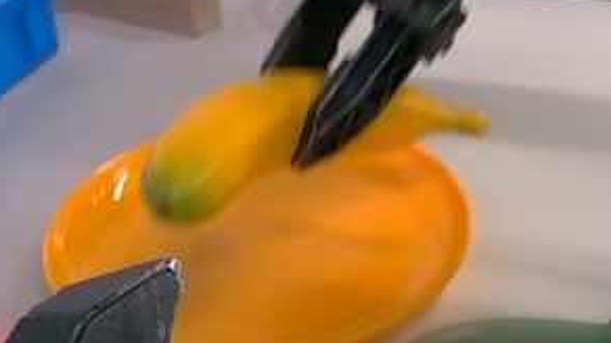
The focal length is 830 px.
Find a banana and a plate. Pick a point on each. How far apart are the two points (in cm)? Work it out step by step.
Banana: pixel (235, 139), depth: about 31.9 cm
Plate: pixel (333, 254), depth: about 39.6 cm
Offset in the image plane: about 5.6 cm
Depth offset = 39.6 - 31.9 = 7.7 cm
Straight-line distance = sqrt(offset in the image plane^2 + depth offset^2) = sqrt(5.6^2 + 7.7^2) = 9.5 cm
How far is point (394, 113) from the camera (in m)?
0.374
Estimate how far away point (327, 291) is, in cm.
37.0
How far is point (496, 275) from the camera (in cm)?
38.2
